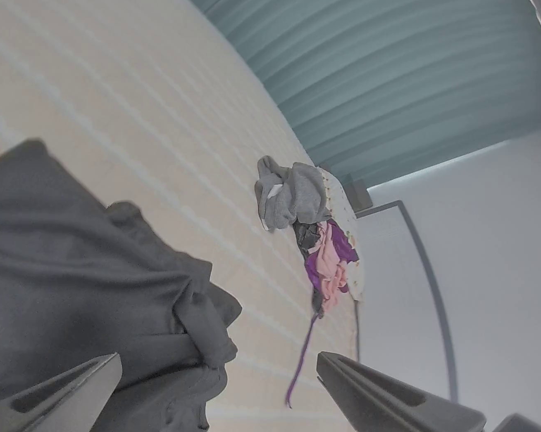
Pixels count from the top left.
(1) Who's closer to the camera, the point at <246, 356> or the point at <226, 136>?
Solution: It's the point at <246, 356>.
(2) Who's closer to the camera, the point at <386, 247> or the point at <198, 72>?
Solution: It's the point at <198, 72>.
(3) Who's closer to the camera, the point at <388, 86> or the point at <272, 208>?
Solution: It's the point at <272, 208>.
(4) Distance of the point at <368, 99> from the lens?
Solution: Close to 53.9 inches.
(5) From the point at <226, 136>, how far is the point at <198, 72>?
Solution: I'd say 7.9 inches.
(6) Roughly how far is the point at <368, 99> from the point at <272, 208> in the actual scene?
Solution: Around 54.6 inches.
